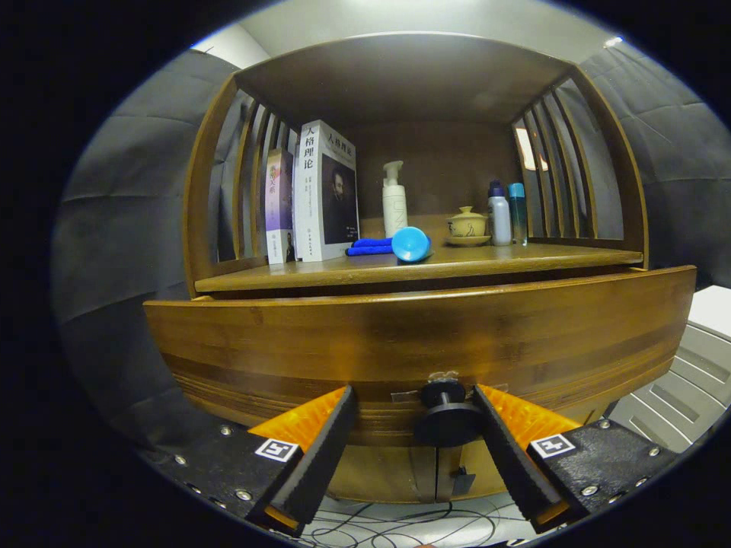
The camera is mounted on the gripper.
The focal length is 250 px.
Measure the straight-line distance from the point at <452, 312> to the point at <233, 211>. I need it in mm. About 348 millimetres.
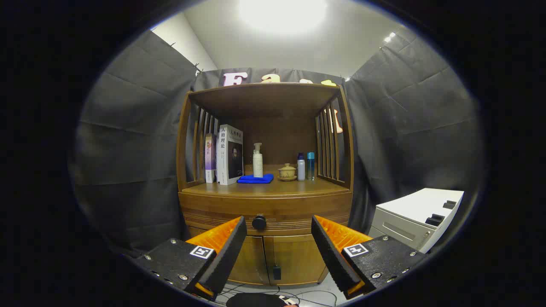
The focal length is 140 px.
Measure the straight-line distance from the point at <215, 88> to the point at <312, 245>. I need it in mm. About 671 millimetres.
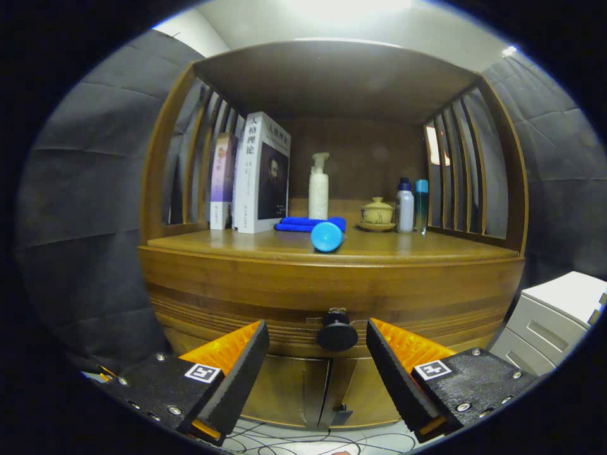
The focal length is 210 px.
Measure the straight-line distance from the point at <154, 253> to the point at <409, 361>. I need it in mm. About 288 millimetres.
